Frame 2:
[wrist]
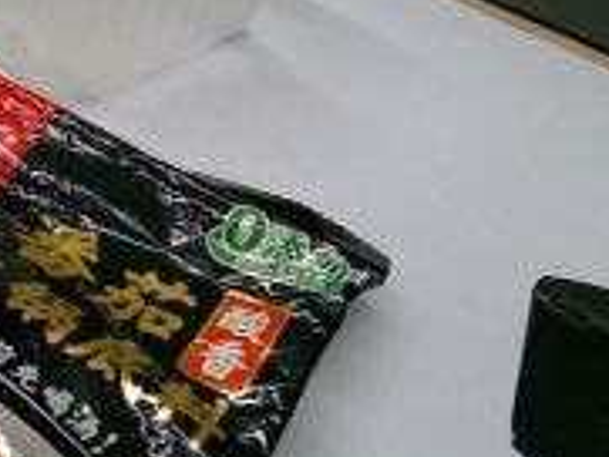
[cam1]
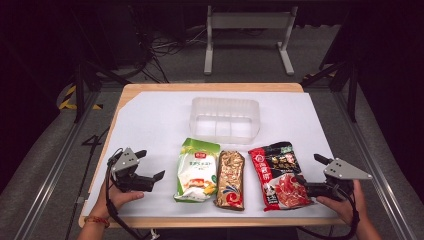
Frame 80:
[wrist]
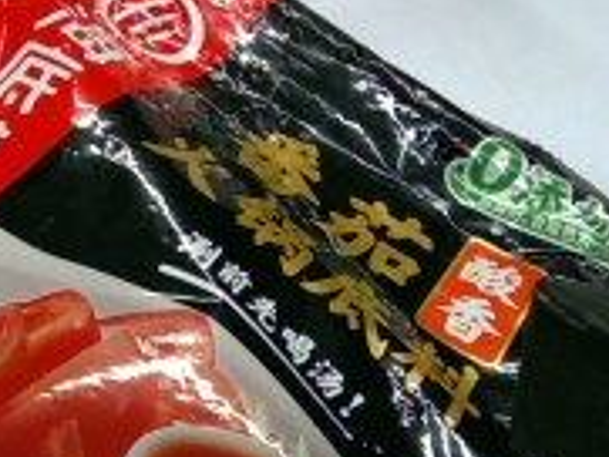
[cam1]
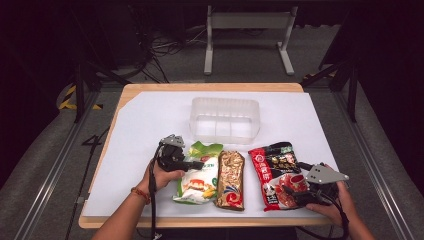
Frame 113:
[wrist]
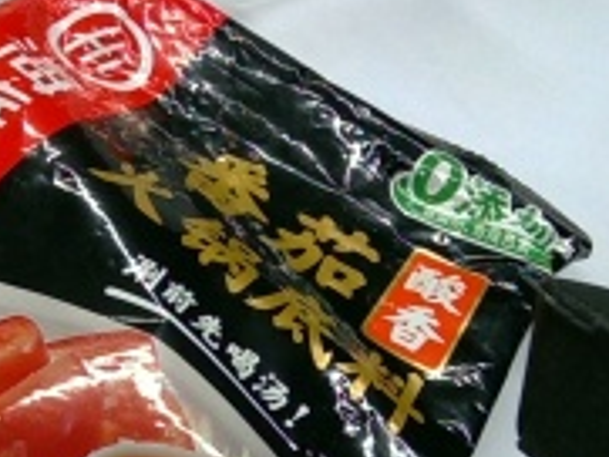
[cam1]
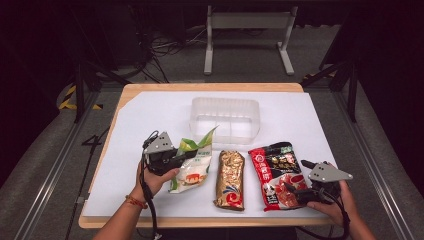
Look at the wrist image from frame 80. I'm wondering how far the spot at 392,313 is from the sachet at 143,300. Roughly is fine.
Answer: Approx. 2 inches
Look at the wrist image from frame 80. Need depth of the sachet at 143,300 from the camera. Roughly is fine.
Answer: Approx. 5 inches
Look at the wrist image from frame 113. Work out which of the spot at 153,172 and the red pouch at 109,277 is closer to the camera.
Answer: The red pouch at 109,277
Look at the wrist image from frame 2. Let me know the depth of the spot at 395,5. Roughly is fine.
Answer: Approx. 17 inches
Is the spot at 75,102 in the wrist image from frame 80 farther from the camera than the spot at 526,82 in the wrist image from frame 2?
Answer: No
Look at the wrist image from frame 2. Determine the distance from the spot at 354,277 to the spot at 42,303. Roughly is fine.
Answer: Approx. 3 inches
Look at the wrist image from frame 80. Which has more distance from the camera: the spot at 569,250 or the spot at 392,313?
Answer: The spot at 569,250
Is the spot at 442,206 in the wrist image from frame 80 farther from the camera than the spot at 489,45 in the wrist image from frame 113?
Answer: No
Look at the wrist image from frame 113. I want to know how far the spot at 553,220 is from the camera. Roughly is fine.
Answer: Approx. 7 inches
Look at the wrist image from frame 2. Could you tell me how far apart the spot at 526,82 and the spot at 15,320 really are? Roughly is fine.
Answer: Approx. 12 inches
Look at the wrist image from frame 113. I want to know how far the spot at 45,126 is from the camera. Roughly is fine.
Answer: Approx. 6 inches
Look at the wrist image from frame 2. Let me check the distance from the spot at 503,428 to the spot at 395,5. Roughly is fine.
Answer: Approx. 11 inches
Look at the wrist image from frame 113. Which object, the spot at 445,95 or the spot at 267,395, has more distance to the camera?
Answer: The spot at 445,95
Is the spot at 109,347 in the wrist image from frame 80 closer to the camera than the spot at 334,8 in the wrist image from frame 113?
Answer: Yes
